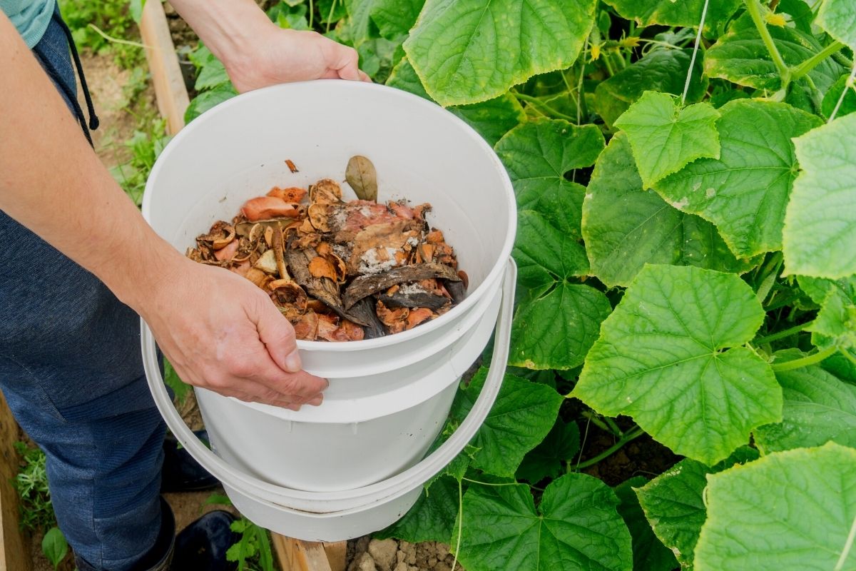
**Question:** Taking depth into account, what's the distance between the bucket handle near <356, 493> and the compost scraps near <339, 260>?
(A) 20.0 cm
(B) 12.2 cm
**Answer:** (A) 20.0 cm

